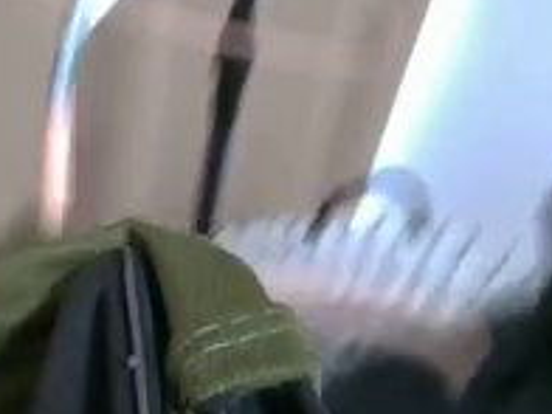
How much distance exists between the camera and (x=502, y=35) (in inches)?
61.67

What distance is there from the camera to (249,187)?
1.490 metres

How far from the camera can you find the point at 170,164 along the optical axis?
1278mm

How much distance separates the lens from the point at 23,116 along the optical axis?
3.389ft

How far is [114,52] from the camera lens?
108.1cm

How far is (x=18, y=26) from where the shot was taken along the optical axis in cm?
96.6

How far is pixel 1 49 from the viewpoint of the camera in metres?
0.969

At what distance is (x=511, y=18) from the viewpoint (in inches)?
61.10

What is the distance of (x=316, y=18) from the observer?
139.3cm
